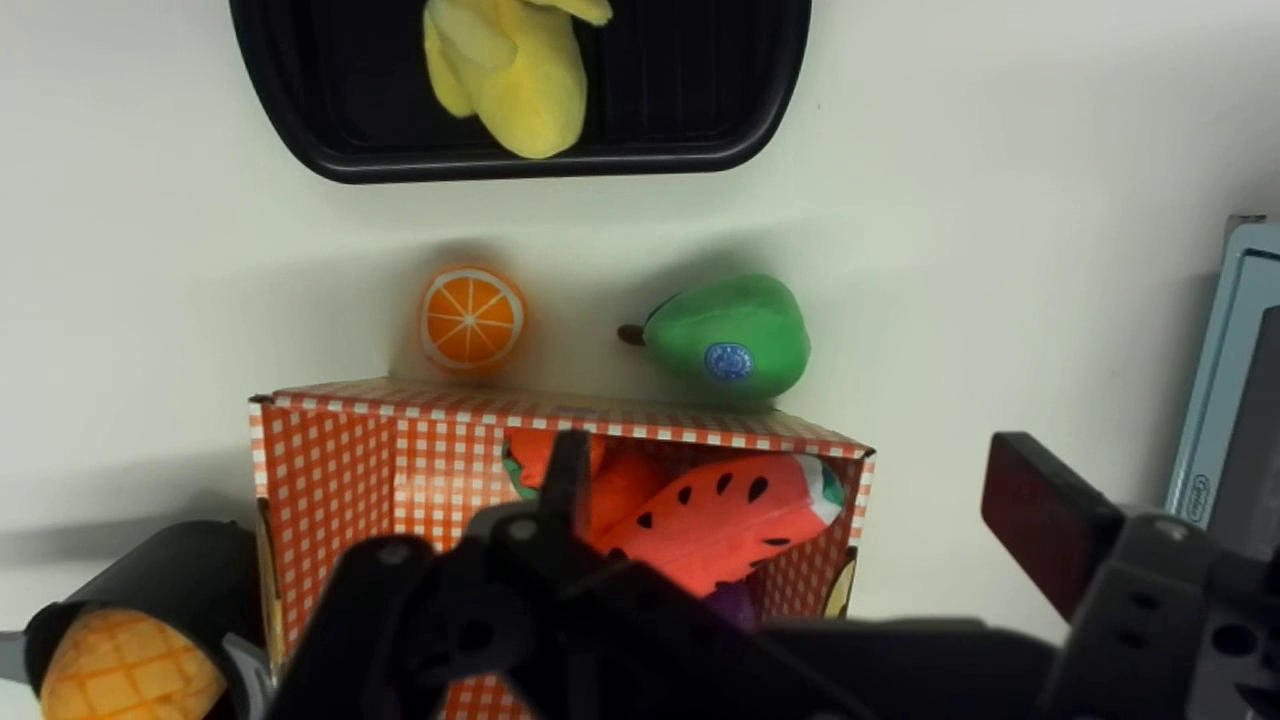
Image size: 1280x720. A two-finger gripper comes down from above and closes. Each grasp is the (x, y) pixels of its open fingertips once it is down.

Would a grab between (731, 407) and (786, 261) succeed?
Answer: Yes

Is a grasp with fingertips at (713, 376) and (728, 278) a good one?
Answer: No

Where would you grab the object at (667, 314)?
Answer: [[700, 264], [744, 409]]

